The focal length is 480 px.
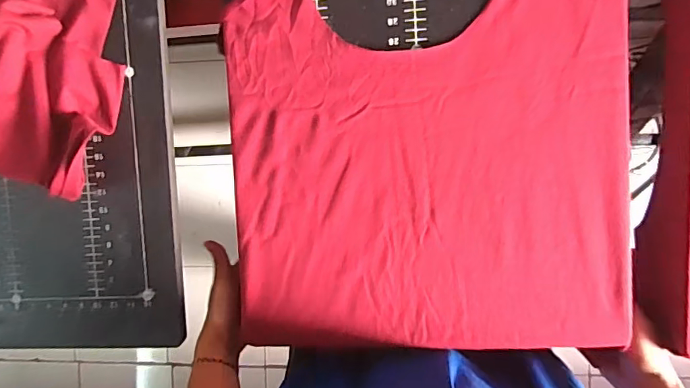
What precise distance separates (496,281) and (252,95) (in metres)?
0.318

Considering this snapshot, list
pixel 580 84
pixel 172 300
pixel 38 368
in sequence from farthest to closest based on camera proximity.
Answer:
pixel 38 368
pixel 172 300
pixel 580 84

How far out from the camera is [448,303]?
0.520 meters

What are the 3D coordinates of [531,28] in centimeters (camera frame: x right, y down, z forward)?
(18.1, -16.2, 46.7)

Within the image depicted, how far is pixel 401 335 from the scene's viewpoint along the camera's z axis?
1.739ft

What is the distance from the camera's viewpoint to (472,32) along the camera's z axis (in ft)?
1.548

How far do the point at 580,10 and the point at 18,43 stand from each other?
0.576m

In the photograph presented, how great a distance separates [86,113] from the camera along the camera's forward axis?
1.663ft

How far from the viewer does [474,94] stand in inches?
19.01

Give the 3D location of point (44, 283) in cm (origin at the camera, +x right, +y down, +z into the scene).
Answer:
(-37.0, 10.9, 58.2)

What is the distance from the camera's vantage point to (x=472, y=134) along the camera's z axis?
490 mm

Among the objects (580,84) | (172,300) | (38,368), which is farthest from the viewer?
(38,368)

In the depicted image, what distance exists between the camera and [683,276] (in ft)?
1.679

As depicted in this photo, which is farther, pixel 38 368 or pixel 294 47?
pixel 38 368

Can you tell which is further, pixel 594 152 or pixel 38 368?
pixel 38 368

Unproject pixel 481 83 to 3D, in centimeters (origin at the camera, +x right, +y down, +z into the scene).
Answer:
(13.6, -11.1, 48.0)

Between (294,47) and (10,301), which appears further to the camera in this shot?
(10,301)

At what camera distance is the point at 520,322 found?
1.699 feet

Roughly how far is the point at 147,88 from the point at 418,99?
0.964 feet

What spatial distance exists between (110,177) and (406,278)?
0.347 m

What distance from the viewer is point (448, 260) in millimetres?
512

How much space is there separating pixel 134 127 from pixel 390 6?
1.004ft

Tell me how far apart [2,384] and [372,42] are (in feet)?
6.306
